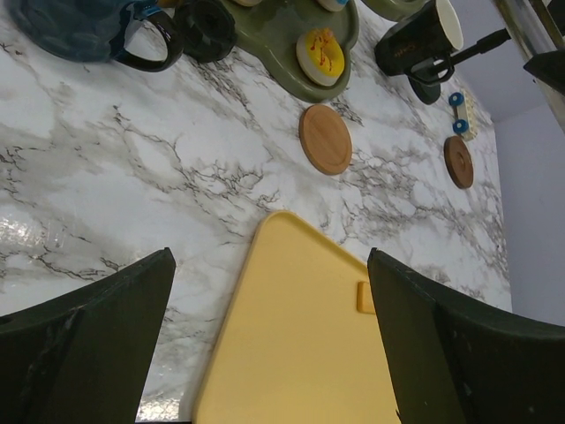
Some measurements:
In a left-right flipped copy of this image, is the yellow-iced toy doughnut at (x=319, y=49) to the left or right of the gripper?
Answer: Left
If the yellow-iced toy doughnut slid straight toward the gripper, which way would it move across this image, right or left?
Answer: Left
